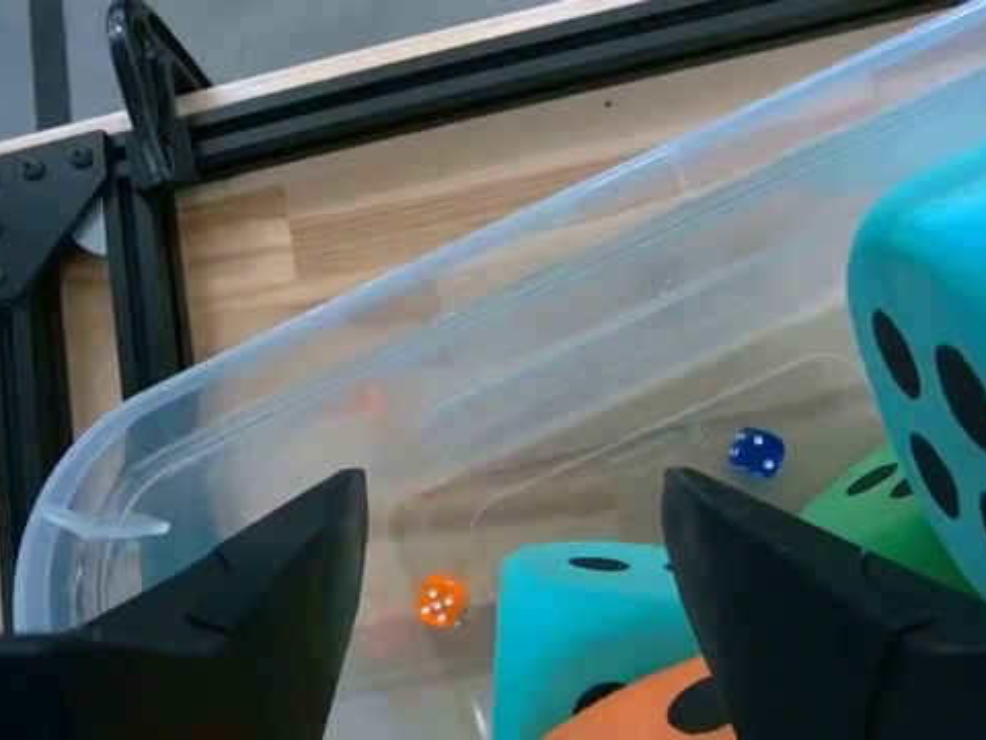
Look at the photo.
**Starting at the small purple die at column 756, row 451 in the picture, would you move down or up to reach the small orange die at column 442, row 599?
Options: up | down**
down

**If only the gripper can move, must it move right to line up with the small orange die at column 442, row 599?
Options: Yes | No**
No

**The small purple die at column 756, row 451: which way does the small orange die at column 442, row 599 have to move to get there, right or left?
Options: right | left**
right

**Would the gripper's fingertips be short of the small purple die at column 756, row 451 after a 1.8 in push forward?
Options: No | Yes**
Yes

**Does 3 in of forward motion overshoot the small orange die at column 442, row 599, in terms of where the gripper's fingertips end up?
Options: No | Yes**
No

